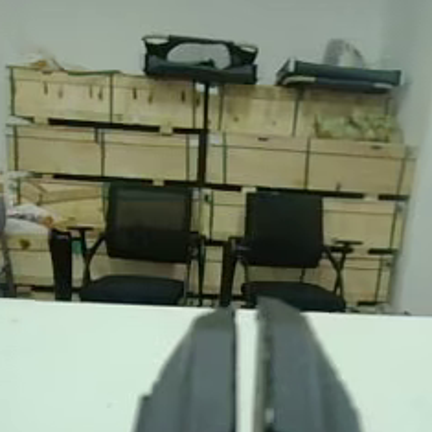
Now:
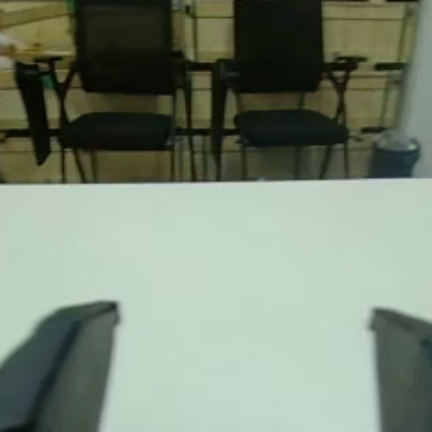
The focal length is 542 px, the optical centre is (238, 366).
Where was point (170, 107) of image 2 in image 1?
[184, 274]
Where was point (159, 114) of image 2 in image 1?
[173, 280]
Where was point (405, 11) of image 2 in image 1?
[395, 208]
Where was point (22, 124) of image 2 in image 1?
[49, 281]
